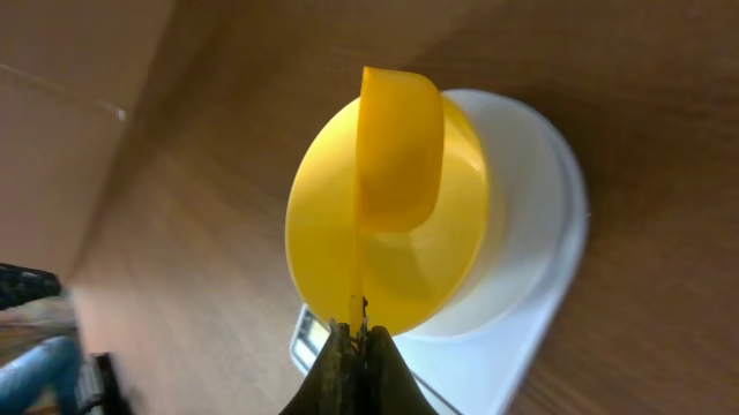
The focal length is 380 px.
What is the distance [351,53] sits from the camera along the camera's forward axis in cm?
35.0

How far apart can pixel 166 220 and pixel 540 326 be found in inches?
20.29

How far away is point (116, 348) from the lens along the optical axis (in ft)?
1.797

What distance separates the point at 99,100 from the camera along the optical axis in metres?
0.736

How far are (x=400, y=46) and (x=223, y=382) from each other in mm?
350

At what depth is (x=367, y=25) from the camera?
344 millimetres

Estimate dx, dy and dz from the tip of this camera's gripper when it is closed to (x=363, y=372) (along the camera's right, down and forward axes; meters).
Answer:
(0.000, -0.002, -0.022)

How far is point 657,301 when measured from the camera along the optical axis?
166mm

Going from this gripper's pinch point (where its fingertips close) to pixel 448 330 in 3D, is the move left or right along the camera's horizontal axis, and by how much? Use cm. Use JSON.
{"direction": "right", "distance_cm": 4.2}

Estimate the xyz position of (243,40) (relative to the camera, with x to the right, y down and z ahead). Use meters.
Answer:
(-0.170, -0.229, 0.513)

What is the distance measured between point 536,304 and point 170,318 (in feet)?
1.445

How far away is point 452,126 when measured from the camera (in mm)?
166

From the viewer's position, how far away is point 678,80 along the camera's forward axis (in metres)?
0.180

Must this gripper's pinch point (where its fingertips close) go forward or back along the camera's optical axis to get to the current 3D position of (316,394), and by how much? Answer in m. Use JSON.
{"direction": "back", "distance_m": 0.034}

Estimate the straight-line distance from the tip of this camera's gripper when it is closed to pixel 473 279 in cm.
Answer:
7.8

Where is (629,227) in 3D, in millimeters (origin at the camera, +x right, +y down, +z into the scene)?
(127, 10, 179)

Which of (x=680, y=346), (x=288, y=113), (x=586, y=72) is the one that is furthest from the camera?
(x=288, y=113)

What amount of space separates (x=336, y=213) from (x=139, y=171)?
0.602 m

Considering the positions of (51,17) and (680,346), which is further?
(51,17)

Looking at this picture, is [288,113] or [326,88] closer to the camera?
[326,88]

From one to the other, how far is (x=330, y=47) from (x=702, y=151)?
31.0 centimetres

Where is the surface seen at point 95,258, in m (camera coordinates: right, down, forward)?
(-0.520, 0.100, 0.713)

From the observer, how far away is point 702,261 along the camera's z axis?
0.159 m

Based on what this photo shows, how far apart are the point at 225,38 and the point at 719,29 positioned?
22.01 inches

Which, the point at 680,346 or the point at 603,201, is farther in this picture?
the point at 603,201

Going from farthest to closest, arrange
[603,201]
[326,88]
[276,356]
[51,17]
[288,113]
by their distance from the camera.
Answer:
[51,17] → [288,113] → [326,88] → [276,356] → [603,201]

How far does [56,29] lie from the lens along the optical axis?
661 mm
